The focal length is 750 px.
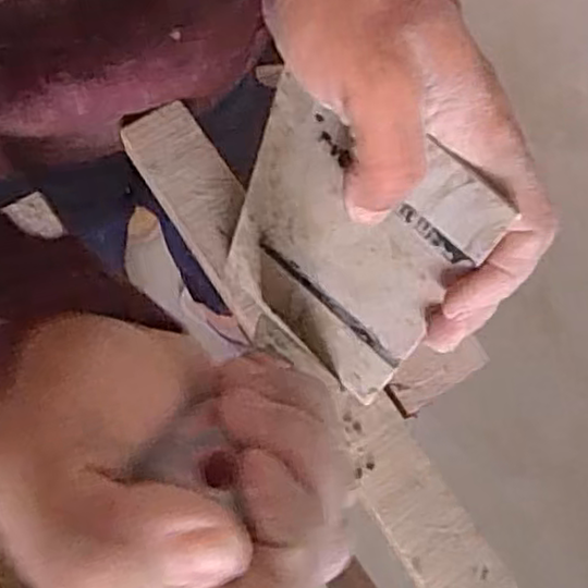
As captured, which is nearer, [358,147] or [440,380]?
[358,147]

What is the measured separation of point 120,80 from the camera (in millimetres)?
360

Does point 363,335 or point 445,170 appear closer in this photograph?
point 445,170

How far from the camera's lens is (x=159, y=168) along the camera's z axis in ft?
1.276

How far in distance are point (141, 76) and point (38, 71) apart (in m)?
0.050

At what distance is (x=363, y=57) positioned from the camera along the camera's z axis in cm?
21.4

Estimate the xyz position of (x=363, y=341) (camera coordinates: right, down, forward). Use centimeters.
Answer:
(3.0, 2.0, 32.1)

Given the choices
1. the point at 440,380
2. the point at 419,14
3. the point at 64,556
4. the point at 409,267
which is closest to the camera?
the point at 64,556

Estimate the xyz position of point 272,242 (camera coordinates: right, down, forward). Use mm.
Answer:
(-9, -22, 326)

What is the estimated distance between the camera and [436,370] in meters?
0.368

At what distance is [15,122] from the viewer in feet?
1.198

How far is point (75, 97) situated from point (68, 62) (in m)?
0.030

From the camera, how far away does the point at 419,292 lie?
27.9 centimetres

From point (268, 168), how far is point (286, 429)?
0.143 metres

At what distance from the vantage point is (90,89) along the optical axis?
0.358m

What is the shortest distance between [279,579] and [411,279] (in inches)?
5.73

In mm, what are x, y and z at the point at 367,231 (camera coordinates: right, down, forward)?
(27, -23, 279)

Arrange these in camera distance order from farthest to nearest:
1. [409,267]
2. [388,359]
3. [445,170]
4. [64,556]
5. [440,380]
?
[440,380] > [388,359] > [409,267] > [445,170] > [64,556]

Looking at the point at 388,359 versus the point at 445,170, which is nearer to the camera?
the point at 445,170

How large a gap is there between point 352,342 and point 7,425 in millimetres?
188

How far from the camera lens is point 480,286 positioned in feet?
0.818

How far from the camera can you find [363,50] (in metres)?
0.213

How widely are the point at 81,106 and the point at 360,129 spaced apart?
0.193 m
